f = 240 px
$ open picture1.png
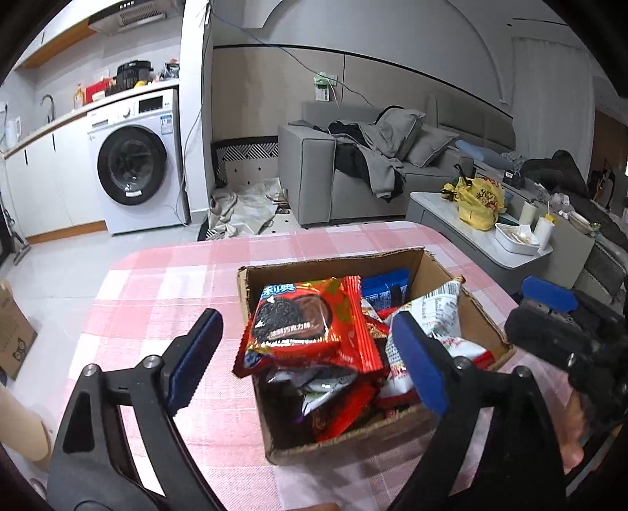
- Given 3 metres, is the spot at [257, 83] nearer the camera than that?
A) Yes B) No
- A
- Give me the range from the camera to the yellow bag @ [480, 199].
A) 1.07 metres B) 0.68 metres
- A
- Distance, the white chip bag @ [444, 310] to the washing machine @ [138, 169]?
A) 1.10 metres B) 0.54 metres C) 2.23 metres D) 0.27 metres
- C
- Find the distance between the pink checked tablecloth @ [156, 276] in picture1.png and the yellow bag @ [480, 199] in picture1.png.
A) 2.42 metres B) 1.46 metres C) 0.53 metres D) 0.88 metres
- B
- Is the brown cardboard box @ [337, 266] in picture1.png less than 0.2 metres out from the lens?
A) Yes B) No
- B
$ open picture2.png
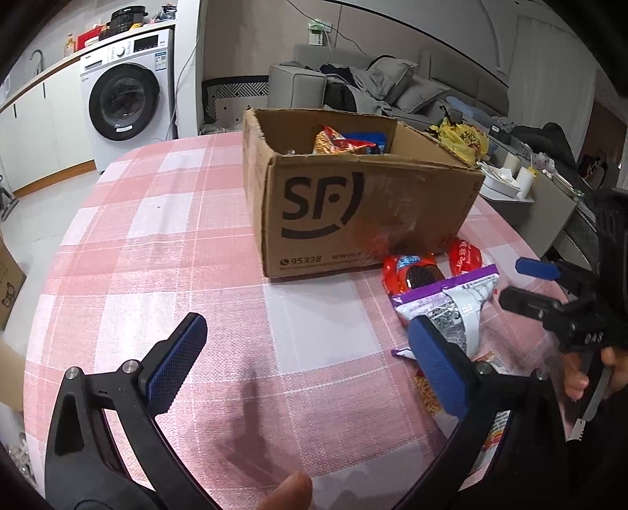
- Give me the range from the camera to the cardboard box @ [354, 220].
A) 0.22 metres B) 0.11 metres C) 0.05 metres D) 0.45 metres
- A
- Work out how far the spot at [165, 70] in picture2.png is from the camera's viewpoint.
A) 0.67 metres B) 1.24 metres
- B
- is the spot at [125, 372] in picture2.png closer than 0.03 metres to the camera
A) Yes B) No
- B
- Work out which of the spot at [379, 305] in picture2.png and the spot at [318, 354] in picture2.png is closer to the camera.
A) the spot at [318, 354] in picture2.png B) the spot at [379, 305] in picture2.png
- A
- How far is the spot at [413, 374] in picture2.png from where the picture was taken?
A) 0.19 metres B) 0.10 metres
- A
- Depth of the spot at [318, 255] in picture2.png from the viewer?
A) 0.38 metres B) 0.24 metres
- B
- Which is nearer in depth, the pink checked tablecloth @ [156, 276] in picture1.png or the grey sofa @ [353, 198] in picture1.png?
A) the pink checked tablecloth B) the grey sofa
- A
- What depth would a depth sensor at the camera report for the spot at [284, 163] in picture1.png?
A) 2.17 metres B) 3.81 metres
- A
